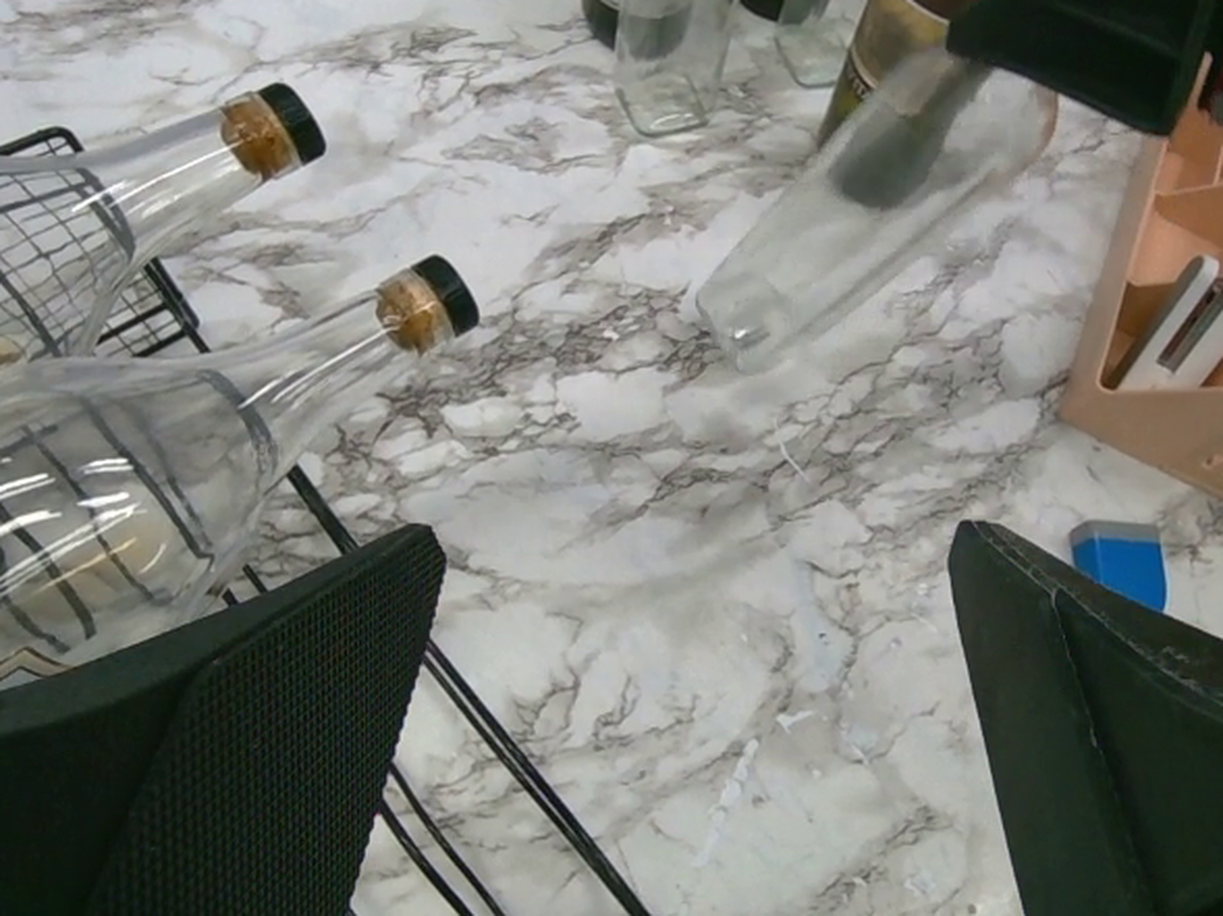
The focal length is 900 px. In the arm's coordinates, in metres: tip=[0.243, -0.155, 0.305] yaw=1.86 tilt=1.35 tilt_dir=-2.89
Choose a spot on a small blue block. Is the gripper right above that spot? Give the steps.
Small blue block: pixel (1116, 547)
Spot straight below the gripper: (589, 759)
Error right in the picture ≈ 0.269 m
Error up in the picture ≈ 0.109 m
Picture right, in the arm's axes = (cos(yaw), sin(yaw)) = (cos(1.86), sin(1.86)) = (-0.285, 0.958)
Picture up, in the arm's axes = (-sin(yaw), cos(yaw)) = (-0.958, -0.285)
Move = error right × picture right + error up × picture up = 0.269 × (-0.285, 0.958) + 0.109 × (-0.958, -0.285) = (-0.181, 0.227) m
Target = tip + move = (0.243, -0.155) + (-0.181, 0.227) = (0.062, 0.072) m
Distance to move = √((-0.181)² + 0.227²) = 0.290 m
Lined up (within 0.02 m)? 0.290 ≥ 0.02, so no
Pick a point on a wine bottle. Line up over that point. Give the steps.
Wine bottle: pixel (5, 241)
Spot straight below the gripper: (589, 759)
Error right in the picture ≈ -0.220 m
Error up in the picture ≈ 0.147 m
Picture right, in the arm's axes = (cos(yaw), sin(yaw)) = (cos(1.86), sin(1.86)) = (-0.285, 0.958)
Picture up, in the arm's axes = (-sin(yaw), cos(yaw)) = (-0.958, -0.285)
Move = error right × picture right + error up × picture up = -0.220 × (-0.285, 0.958) + 0.147 × (-0.958, -0.285) = (-0.078, -0.253) m
Target = tip + move = (0.243, -0.155) + (-0.078, -0.253) = (0.165, -0.408) m
Distance to move = √((-0.078)² + (-0.253)²) = 0.265 m
Lined up before the move (within 0.02 m)? 0.265 ≥ 0.02, so no
